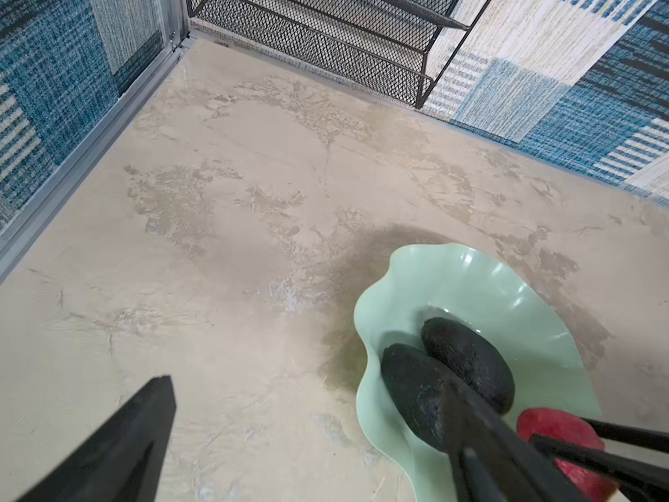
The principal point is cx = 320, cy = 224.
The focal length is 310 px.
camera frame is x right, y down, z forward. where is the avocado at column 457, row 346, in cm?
(14.0, 11.1, 29.1)

